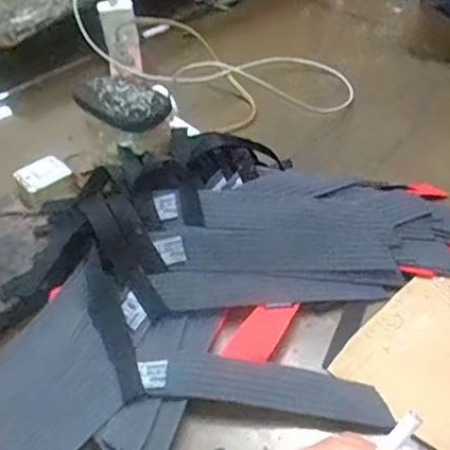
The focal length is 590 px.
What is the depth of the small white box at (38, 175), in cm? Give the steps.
Edge pixels: (18, 185), (64, 162)
Real span ≈ 5.2 cm
Span in the image = √((64 - 18)² + (185 - 162)²) = 51 px
Depth = focal length · real span / span in the image = 590 · 5.2 / 51 = 60.2 cm
